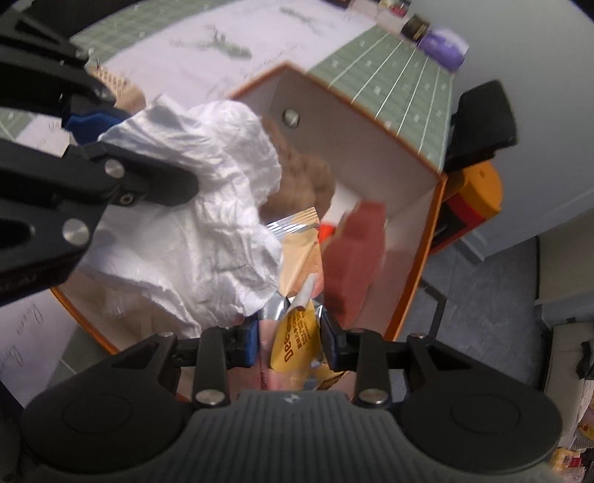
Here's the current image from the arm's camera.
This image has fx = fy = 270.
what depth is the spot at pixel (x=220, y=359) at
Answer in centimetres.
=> Depth: 7.4 centimetres.
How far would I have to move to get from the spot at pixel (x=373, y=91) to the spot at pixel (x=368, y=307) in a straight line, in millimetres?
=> Best guess: 430 millimetres.
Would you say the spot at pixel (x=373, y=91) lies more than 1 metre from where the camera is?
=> no
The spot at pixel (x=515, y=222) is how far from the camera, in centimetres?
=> I'd say 106.8 centimetres.
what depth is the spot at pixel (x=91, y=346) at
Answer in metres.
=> It's about 0.211 metres away.
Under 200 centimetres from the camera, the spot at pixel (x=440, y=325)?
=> yes
